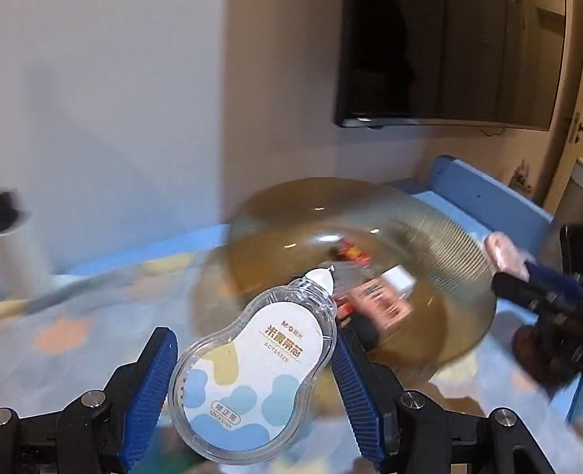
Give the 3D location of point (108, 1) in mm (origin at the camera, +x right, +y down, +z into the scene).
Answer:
(-171, -239, 233)

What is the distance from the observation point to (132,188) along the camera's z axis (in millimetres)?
356

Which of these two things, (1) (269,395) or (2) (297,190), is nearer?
(1) (269,395)

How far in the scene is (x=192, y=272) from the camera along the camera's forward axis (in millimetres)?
354

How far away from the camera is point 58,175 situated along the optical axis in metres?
0.294

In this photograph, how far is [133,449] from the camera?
0.060 meters

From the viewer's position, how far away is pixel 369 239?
42.5 cm

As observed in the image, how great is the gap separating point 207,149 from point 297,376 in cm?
34.1

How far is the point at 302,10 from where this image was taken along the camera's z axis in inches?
13.95

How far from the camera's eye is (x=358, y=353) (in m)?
0.096

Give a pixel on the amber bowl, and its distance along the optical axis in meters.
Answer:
(445, 266), 0.379 meters

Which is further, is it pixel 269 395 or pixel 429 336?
pixel 429 336

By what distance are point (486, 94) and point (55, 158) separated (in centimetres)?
66.9

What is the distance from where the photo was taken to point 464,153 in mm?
762

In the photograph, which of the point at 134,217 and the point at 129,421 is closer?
the point at 129,421

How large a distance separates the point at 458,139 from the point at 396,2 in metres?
0.494

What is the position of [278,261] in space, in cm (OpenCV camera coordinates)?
(-1.4, 2.7, 36.1)

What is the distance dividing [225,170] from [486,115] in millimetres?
491

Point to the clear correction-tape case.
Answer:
[255, 377]
